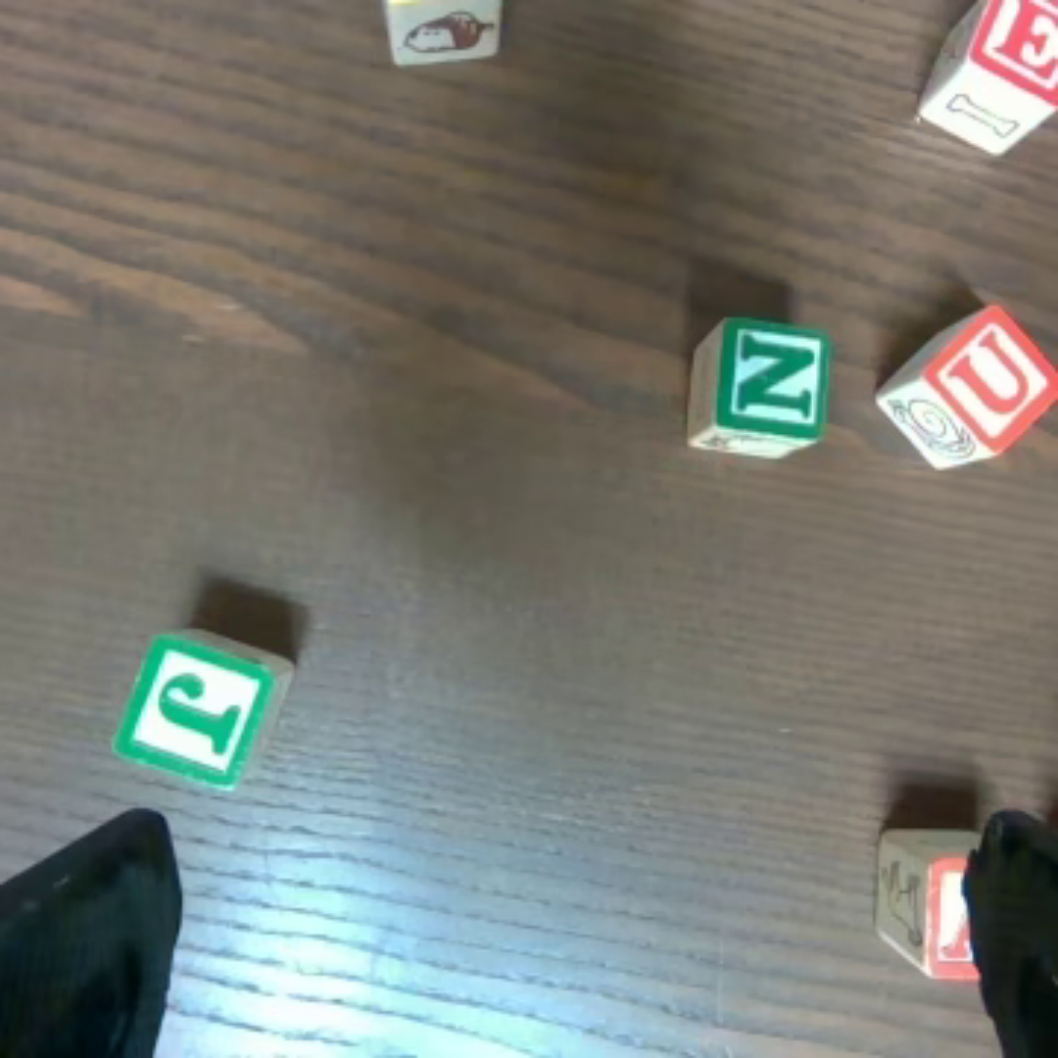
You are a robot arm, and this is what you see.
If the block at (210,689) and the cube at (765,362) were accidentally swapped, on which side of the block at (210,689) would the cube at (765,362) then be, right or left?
left

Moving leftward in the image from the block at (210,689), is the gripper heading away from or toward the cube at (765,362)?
away from

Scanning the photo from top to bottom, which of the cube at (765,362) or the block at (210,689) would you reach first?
the cube

